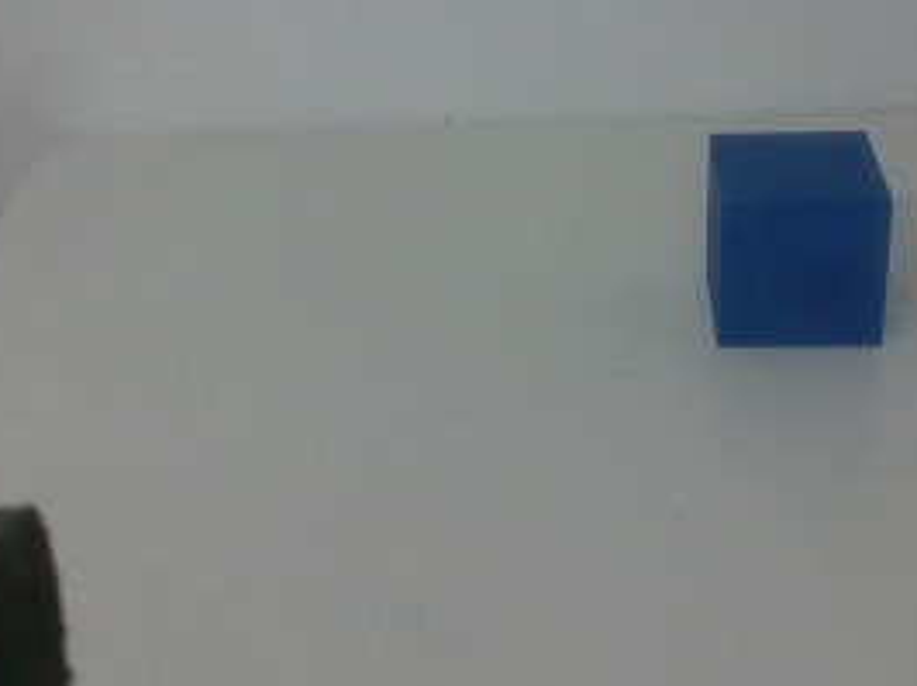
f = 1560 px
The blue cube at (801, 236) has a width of 5.4 centimetres.
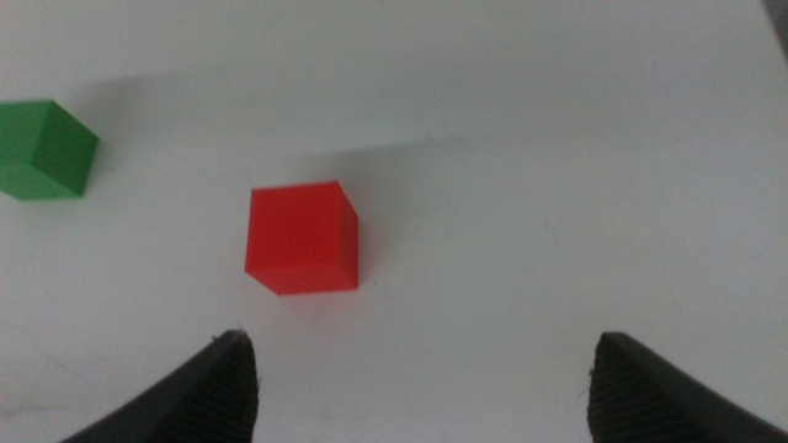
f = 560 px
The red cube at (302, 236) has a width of 6.6 centimetres.
